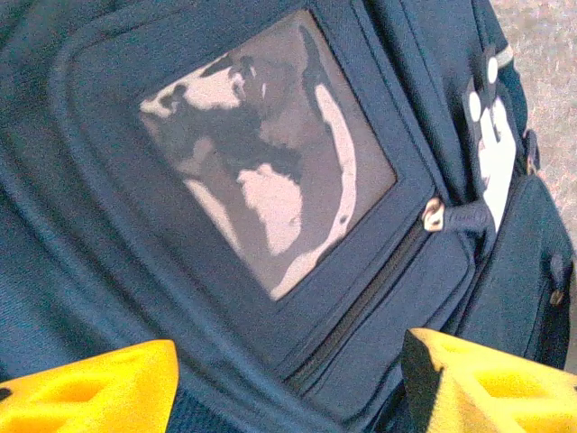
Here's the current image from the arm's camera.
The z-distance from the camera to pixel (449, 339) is 8.3cm.
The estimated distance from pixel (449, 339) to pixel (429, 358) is 1.1cm.
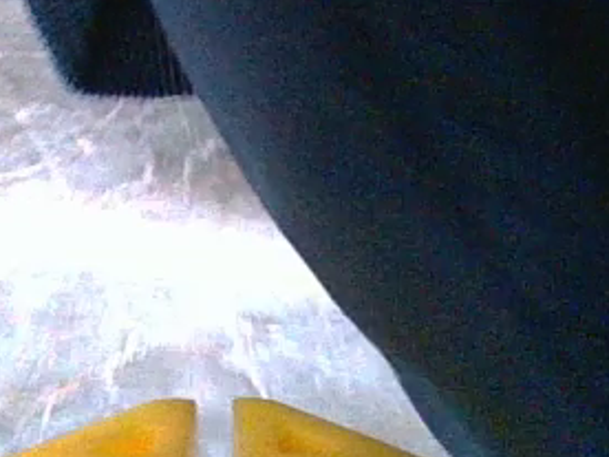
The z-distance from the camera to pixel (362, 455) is 8.0cm.
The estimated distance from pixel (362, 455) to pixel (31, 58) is 6.5cm.
